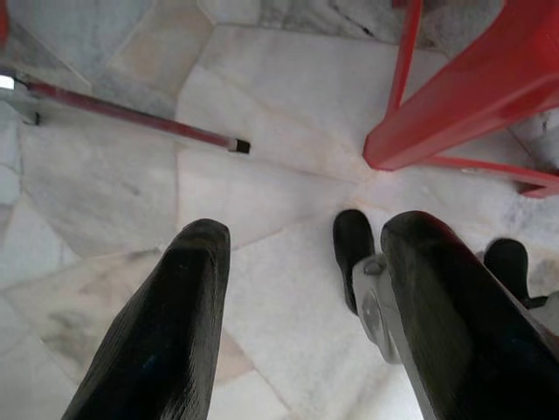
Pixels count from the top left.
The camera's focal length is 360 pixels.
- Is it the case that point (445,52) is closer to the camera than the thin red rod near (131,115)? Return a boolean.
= false
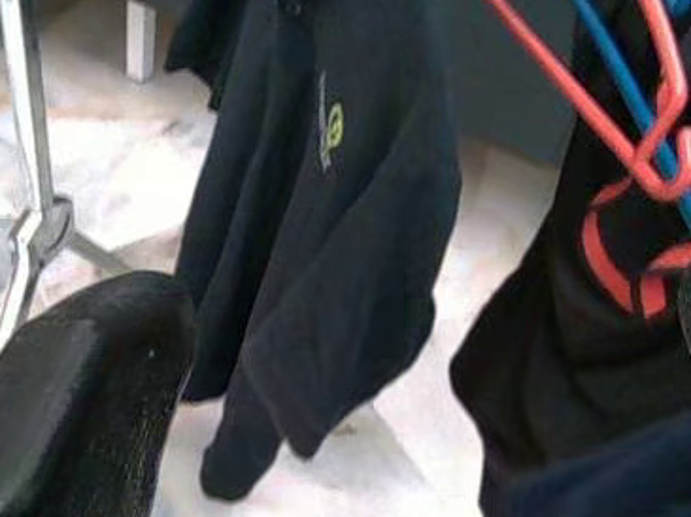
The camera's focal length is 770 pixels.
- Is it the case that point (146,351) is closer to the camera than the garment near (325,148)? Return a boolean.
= true
